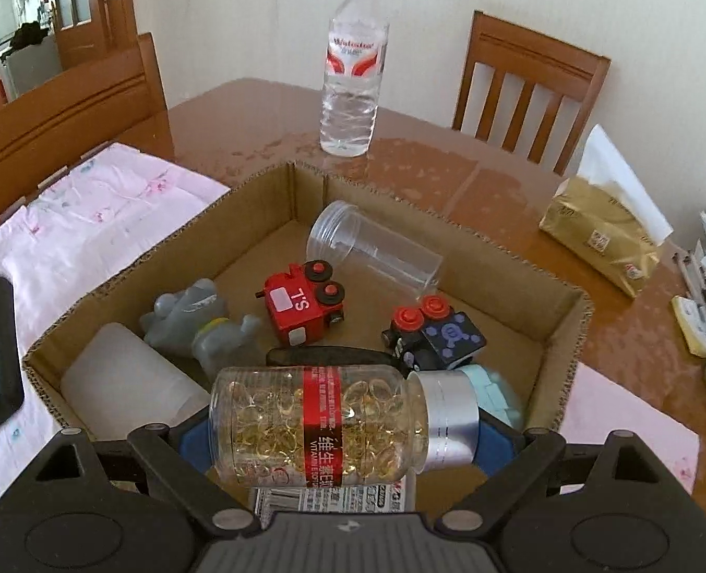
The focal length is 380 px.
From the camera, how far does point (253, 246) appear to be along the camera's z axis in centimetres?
31.2

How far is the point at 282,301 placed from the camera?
24.1cm

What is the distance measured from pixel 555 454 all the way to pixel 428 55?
1.214m

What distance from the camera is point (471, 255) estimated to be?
261mm

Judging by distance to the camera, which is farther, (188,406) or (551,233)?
(551,233)

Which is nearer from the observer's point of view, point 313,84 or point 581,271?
point 581,271

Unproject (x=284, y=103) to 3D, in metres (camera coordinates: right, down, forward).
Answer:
(-0.104, -0.285, 0.549)

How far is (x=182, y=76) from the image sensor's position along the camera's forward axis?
5.041 ft

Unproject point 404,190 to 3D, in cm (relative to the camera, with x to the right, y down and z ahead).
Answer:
(5.5, -10.3, 40.6)

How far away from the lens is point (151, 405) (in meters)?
0.173

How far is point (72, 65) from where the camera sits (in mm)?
1559

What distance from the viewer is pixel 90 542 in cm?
3.9

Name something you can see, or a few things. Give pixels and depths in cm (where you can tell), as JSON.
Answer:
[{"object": "cardboard box", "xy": [565, 324], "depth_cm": 23.7}, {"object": "black toy car", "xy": [433, 337], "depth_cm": 23.1}, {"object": "red toy truck", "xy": [302, 303], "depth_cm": 24.0}, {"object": "empty clear jar", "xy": [377, 255]}]

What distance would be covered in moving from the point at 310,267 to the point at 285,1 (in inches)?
51.59

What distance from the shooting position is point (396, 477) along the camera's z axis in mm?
113

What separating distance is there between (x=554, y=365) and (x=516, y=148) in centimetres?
98.7

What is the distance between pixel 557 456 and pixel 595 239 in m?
0.336

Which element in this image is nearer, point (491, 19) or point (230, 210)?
point (230, 210)
